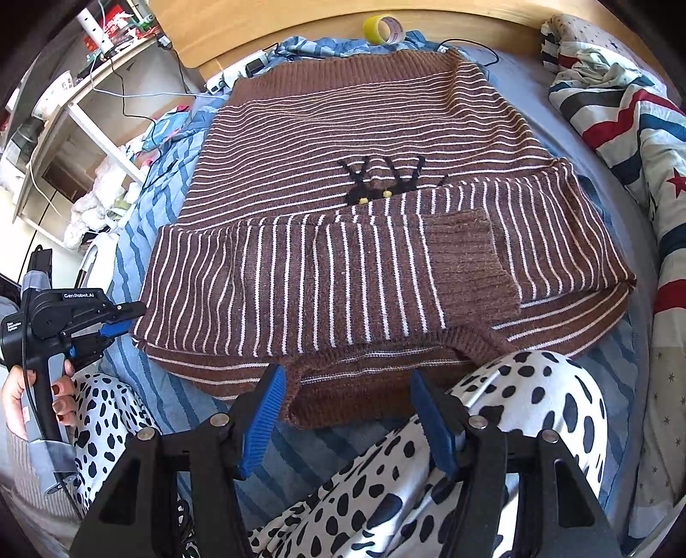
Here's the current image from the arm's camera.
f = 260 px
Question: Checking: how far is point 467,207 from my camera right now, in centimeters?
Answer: Depth: 20.7 cm.

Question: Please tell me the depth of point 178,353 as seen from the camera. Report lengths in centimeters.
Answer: Approximately 23.1 cm.

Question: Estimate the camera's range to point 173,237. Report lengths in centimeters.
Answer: The camera is 27.5 cm from point 173,237.

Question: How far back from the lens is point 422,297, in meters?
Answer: About 0.190 m from the camera.

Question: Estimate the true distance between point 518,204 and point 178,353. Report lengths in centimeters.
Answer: About 36.6 cm.

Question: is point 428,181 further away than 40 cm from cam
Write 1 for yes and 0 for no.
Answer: 0

